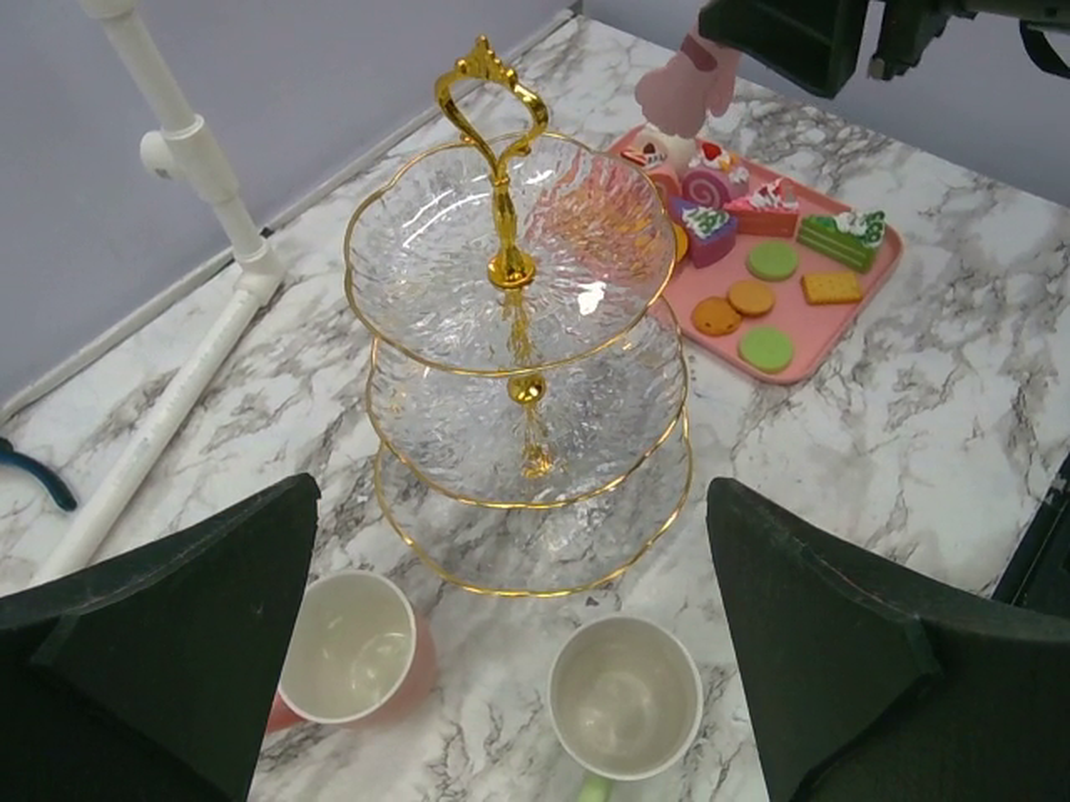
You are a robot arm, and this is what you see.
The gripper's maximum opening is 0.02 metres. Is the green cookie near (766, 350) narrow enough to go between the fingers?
No
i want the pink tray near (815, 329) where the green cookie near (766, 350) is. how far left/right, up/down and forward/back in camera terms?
0.047 metres to the left, 0.019 metres down and 0.012 metres back
